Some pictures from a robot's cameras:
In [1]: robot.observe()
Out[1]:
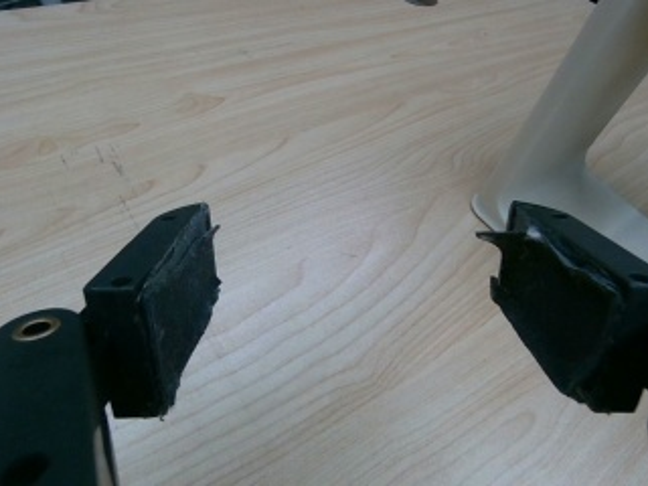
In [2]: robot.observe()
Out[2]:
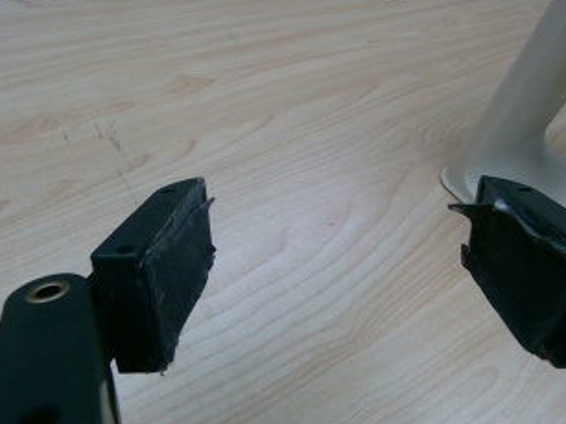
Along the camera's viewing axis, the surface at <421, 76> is 38cm out.
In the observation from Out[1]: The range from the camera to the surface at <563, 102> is 23cm.
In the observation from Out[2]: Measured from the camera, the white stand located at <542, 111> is 26cm away.
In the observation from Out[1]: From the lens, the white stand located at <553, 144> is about 26cm away.
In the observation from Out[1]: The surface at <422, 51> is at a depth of 43cm.
